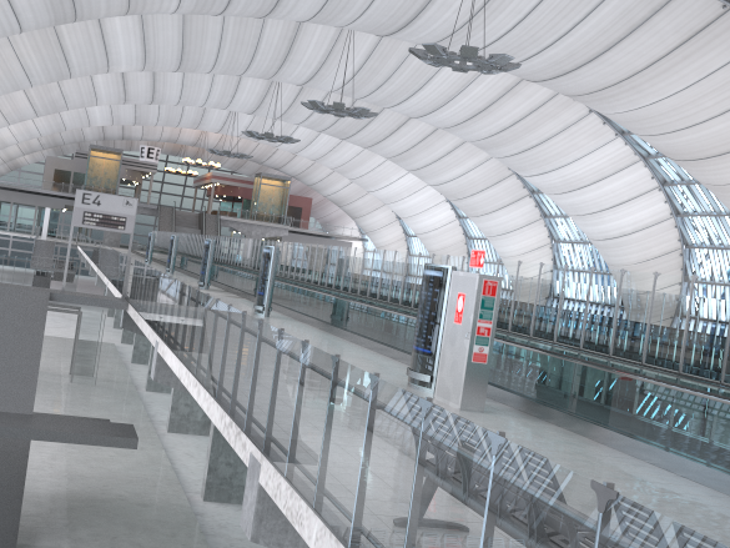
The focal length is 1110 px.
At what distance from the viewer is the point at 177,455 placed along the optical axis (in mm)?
35326

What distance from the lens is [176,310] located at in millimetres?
17075

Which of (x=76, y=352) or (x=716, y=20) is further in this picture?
(x=76, y=352)

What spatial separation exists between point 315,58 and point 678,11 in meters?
23.6

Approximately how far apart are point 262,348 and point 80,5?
35514mm

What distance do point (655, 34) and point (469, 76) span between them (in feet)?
59.9

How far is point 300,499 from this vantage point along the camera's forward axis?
8.00 metres

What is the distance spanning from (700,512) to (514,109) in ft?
181

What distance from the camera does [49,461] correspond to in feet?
103

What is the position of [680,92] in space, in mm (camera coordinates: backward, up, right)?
(-46993, 7732, 13494)

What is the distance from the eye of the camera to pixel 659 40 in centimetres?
4430

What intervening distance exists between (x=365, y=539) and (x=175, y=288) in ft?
38.6

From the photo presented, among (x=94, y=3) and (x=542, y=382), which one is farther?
(x=94, y=3)

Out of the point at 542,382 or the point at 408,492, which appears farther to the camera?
the point at 542,382

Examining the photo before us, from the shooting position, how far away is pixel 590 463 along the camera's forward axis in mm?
11473

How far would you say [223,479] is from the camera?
97.2ft

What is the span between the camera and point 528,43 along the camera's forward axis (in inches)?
1816

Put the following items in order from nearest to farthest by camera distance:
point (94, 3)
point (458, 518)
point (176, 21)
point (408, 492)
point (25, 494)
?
point (458, 518), point (408, 492), point (25, 494), point (94, 3), point (176, 21)

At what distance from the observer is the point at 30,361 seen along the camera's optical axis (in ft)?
77.3

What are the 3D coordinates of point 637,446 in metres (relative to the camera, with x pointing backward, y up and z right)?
(-12.41, -1.94, 3.06)

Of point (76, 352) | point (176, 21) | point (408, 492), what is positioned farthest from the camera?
point (176, 21)

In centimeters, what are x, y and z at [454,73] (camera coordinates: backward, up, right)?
(-6114, 1113, 498)

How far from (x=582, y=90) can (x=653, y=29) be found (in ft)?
21.2
